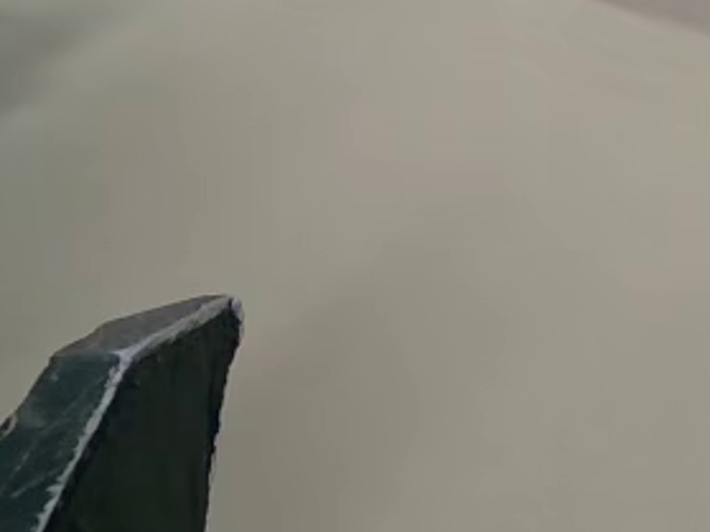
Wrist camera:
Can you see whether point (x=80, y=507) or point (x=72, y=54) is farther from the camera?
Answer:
Point (x=72, y=54).
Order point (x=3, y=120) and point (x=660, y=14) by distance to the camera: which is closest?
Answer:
Point (x=3, y=120).
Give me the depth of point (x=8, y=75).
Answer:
30.9 cm.
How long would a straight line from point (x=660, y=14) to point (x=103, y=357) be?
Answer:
31.7 cm.
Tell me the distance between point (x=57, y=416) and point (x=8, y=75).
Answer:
25.7 cm.
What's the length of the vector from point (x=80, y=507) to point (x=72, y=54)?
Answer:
27.1 cm.
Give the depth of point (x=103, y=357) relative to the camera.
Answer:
7.9 cm.
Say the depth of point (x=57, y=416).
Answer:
7.4 cm.
